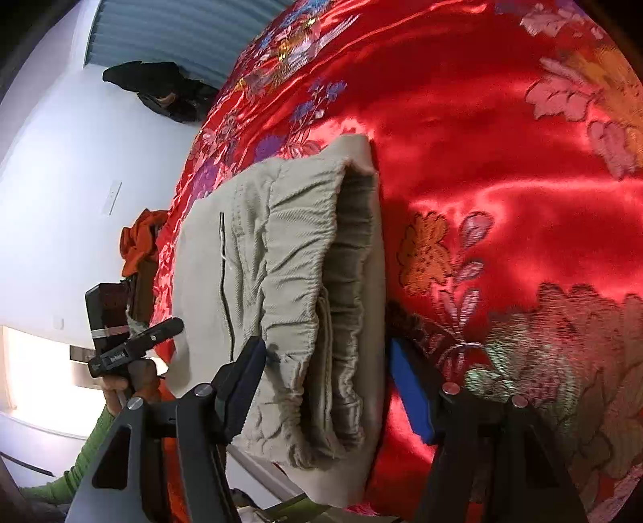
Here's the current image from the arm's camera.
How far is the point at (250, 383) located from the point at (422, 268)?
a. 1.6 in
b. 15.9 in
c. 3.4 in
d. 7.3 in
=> c
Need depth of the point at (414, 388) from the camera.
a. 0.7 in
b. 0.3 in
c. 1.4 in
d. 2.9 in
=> d
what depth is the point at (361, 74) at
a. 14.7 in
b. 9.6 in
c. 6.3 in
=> c
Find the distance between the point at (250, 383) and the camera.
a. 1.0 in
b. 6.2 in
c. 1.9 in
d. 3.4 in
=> d
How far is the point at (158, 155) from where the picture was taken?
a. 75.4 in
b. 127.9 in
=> a
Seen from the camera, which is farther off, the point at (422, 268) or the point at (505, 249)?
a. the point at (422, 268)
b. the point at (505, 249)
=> a
